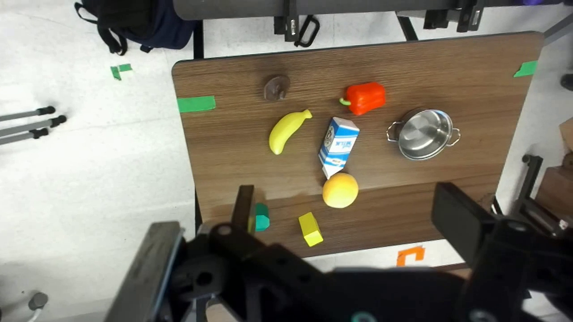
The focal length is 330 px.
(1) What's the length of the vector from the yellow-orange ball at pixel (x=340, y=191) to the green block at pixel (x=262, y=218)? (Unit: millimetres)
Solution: 162 millimetres
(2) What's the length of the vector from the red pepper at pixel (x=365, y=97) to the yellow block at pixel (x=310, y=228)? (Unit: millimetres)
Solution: 287 millimetres
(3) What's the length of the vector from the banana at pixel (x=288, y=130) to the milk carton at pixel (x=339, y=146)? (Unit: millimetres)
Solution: 95 millimetres
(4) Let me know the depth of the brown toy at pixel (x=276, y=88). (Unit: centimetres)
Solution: 54.2 centimetres
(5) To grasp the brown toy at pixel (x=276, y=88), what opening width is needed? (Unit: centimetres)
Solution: 4.1 centimetres
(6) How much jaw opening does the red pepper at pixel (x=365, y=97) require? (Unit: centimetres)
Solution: 5.0 centimetres
